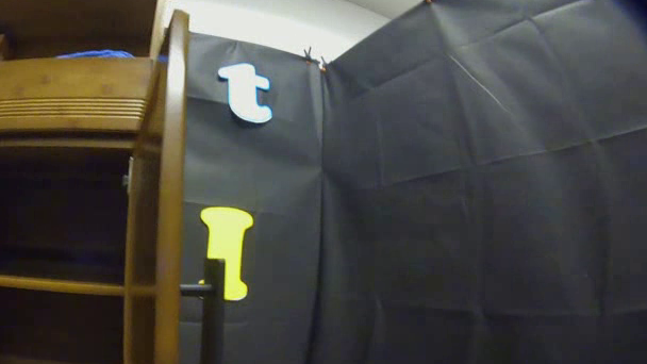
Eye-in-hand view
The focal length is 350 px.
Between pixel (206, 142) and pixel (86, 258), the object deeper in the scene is pixel (206, 142).
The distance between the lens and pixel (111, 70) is 41.1 centimeters.
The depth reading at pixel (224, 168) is 104.4 centimeters.
